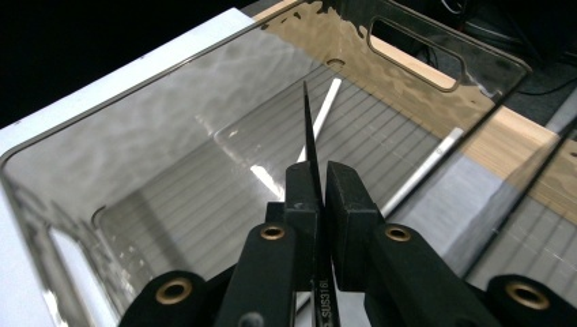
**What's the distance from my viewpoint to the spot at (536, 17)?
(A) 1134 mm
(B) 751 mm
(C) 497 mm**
A

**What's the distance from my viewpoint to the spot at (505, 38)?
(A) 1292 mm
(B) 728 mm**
A

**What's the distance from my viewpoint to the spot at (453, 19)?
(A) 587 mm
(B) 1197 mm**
B

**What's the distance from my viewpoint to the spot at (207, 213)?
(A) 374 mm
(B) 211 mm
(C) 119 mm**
B

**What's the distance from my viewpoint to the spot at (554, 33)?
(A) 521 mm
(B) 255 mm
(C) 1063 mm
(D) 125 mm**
C

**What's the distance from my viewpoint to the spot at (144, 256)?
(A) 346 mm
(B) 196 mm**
B

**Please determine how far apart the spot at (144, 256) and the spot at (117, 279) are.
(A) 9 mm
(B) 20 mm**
B

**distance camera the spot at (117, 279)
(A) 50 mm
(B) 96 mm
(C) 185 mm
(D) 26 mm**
C

